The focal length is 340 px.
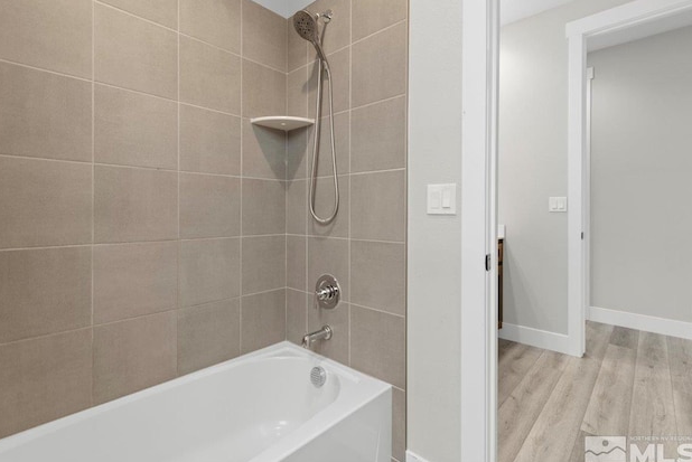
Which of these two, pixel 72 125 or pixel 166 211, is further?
pixel 166 211

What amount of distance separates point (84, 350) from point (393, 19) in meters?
1.74

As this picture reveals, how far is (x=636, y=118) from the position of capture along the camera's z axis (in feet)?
9.69

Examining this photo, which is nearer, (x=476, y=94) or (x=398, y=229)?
(x=476, y=94)

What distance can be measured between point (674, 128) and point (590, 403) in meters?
2.40

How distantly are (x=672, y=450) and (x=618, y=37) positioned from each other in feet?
10.2

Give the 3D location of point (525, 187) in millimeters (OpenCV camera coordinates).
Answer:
(1481, -361, 2796)

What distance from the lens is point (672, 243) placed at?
112 inches

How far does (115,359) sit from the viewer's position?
4.22ft

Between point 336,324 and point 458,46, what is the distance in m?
1.28

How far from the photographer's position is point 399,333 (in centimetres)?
140

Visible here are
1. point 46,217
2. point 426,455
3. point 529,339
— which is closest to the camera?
point 46,217

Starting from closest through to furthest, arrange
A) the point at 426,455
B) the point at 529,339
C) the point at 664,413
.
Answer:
the point at 426,455 < the point at 664,413 < the point at 529,339

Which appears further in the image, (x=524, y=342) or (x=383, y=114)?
(x=524, y=342)

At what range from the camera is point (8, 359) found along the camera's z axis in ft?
3.50

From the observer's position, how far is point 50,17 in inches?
43.9

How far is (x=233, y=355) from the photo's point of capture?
1.65 m

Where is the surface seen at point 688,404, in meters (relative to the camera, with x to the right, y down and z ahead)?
(1.89, 0.96, 1.89)

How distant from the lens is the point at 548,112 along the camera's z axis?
8.63 feet

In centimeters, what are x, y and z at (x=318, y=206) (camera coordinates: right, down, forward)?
(-14, -12, 169)

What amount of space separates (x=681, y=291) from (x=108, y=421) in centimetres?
395

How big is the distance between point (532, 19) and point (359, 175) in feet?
7.93

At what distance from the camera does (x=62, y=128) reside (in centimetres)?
114
